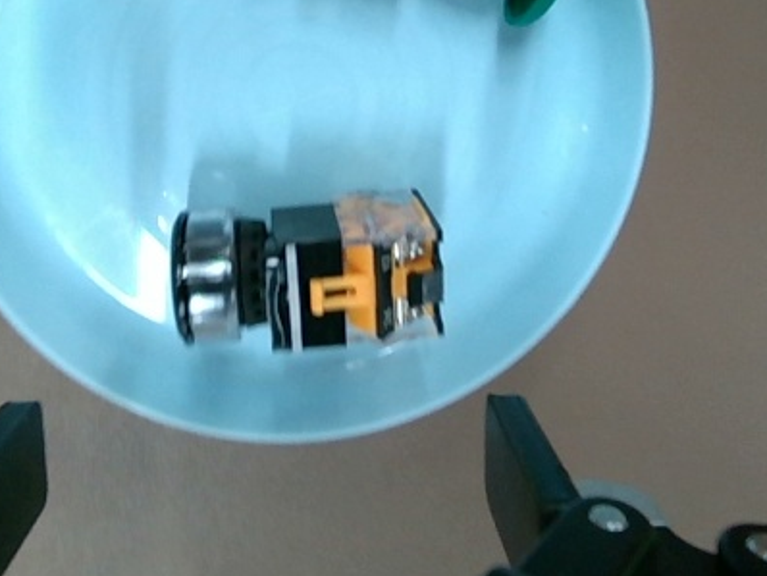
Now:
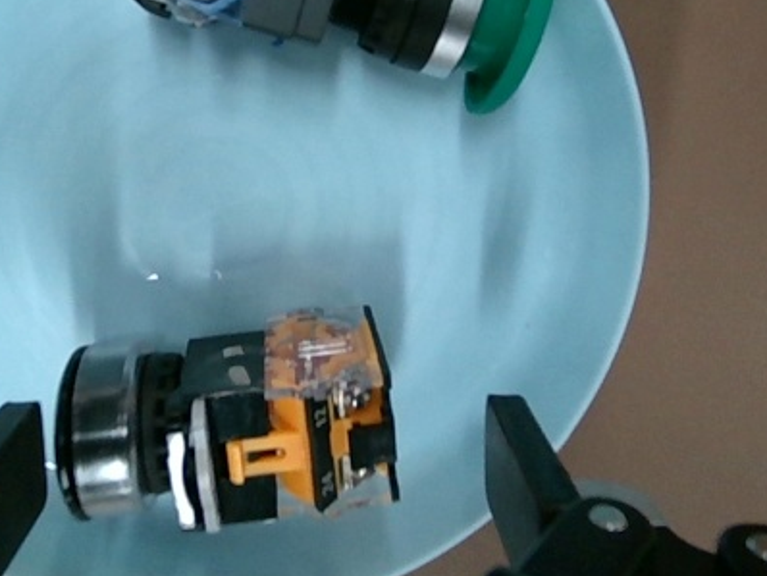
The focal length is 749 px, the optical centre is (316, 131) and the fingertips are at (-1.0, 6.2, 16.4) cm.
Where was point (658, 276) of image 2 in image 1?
[652, 178]
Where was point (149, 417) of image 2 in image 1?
[246, 261]
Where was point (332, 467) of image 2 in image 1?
[391, 305]
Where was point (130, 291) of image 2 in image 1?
[219, 170]
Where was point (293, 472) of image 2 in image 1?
[361, 308]
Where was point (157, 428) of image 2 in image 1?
[252, 270]
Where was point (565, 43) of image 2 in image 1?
out of view
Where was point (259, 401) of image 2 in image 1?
[337, 247]
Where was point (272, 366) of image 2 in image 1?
[344, 225]
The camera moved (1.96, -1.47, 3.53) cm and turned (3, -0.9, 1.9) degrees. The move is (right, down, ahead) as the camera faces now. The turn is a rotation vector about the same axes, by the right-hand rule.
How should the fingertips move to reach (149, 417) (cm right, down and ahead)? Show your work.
Same point in image 1: (246, 261)
Lens distortion: small
Corrected for the turn = (246, 261) rotated by (-3, 0.9, -1.9) degrees = (262, 304)
Parallax in x = 262 - 149 = 113 px
Pixels from centre = 262 - 316 = -54 px
Depth = (focal length * move right - pixels from centre * move ahead) / parallax = (749 * 1.96 - (-54) * 3.53) / 113 = (1468.04 - (-190.62)) / 113 = 1658.66 / 113 = 14.7 cm
Right of the camera = (x - centre x) * depth / focal length = (149 - 316) * 14.7 / 749 = -3.3 cm
Down from the camera = (y - centre y) * depth / focal length = (417 - 131) * 14.7 / 749 = 5.6 cm
Offset = (right, down, depth) - fingertips = (-3.3, 5.6, 14.7) - (-1.0, 6.2, 16.4) = (-2.3, -0.6, -1.7) cm
Between the fingers? maybe
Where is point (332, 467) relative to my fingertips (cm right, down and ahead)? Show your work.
Same point in image 1: (391, 305)
Lens distortion: small
Corrected for the turn = (391, 305) rotated by (-3, 0.9, -1.9) degrees = (410, 344)
Parallax in y = 344 - 467 = -123 px
Pixels from centre = 344 - 131 = 213 px
Depth = (focal length * move down - pixels from centre * move ahead) / parallax = (749 * (-1.47) - 213 * 3.53) / (-123) = (-1101.03 - 751.89) / (-123) = -1852.92 / (-123) = 15.1 cm
Right of the camera = (x - centre x) * depth / focal length = (332 - 316) * 15.1 / 749 = 0.3 cm
Down from the camera = (y - centre y) * depth / focal length = (467 - 131) * 15.1 / 749 = 6.8 cm
Offset = (right, down, depth) - fingertips = (0.3, 6.8, 15.1) - (-1.0, 6.2, 16.4) = (1.3, 0.6, -1.3) cm
Between the fingers? yes
